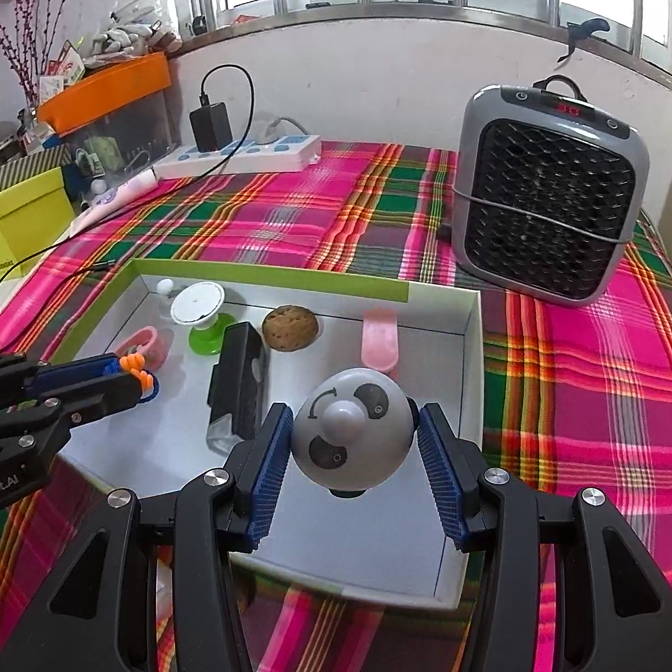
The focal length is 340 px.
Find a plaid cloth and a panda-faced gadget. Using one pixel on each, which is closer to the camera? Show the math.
Plaid cloth: pixel (609, 395), depth ≈ 15.6 cm
Panda-faced gadget: pixel (353, 428), depth ≈ 10.3 cm
Compare the depths: 10.3 < 15.6
Closer: panda-faced gadget
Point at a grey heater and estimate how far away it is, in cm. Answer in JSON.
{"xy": [551, 177], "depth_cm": 14.6}
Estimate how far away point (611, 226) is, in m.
0.141
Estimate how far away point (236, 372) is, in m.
0.150
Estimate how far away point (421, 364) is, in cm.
17.9
